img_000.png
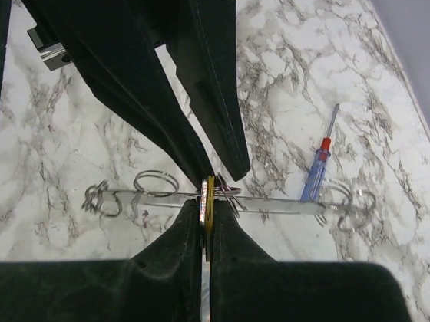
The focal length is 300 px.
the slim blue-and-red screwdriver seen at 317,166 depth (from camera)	46.2 centimetres
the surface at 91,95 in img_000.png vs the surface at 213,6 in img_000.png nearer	the surface at 213,6 in img_000.png
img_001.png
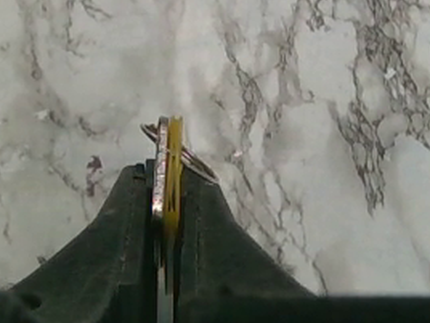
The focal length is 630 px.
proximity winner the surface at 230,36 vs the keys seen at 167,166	the keys seen at 167,166
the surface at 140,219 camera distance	10.7 centimetres
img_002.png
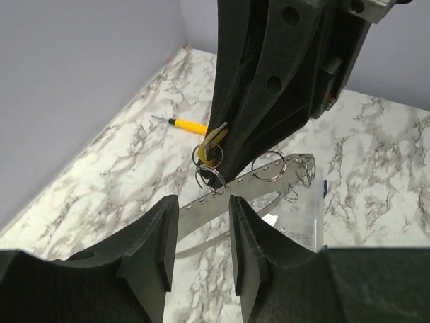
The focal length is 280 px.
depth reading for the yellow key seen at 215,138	16.0 centimetres
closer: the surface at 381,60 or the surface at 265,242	the surface at 265,242
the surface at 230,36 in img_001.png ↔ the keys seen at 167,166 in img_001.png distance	29.9 centimetres
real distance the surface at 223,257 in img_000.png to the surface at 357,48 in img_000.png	62.9 centimetres
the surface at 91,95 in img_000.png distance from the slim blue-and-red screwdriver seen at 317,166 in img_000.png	37.7 centimetres
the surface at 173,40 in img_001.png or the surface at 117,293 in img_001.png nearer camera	the surface at 117,293 in img_001.png
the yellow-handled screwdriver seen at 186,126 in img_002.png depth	62.6 centimetres
